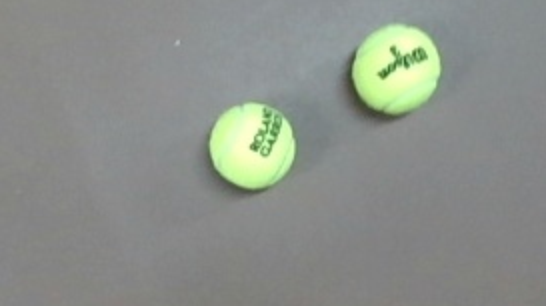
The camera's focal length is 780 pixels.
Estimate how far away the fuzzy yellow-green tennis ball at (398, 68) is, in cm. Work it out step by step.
Actual size ≈ 6.6 cm
Edge pixels: (356, 89), (435, 50)
Size in the image = sqrt((435 - 356)^2 + (89 - 50)^2) = 88 px
Distance = focal length * actual size / size in the image = 780 * 6.6 / 88 = 58.5 cm
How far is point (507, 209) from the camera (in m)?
0.659
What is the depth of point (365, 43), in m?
0.612
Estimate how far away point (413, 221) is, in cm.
66.1
